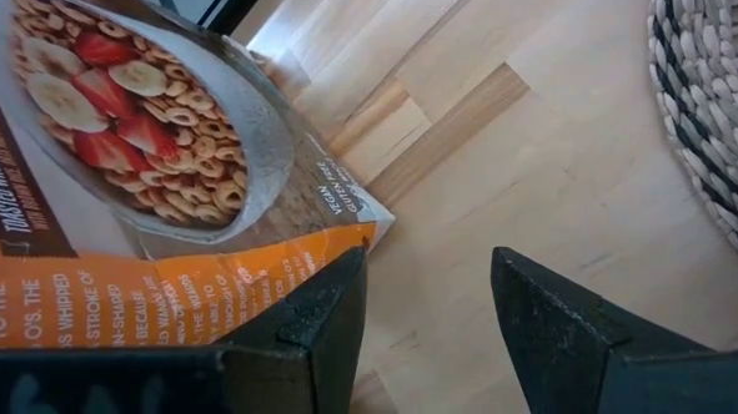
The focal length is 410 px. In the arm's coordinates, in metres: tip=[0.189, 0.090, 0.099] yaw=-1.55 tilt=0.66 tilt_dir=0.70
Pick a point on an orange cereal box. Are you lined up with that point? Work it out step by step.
Orange cereal box: at (141, 177)
Where the gripper would land, going straight down: (509, 258)
Gap right in the image ≈ -0.111 m
Gap up in the image ≈ 0.032 m
Image right, in the arm's axes = (cos(yaw), sin(yaw)) = (cos(-1.55), sin(-1.55)) = (0.021, -1.000)
Image up, in the arm's axes = (-sin(yaw), cos(yaw)) = (1.000, 0.021)
Move = gap right · image right + gap up · image up = -0.111 · (0.021, -1.000) + 0.032 · (1.000, 0.021) = (0.030, 0.112) m
Goal = tip + move = (0.189, 0.090) + (0.030, 0.112) = (0.219, 0.202) m
Length of the move = √(0.030² + 0.112²) = 0.116 m
Lined up (within 0.02 m)? 0.116 ≥ 0.02, so no
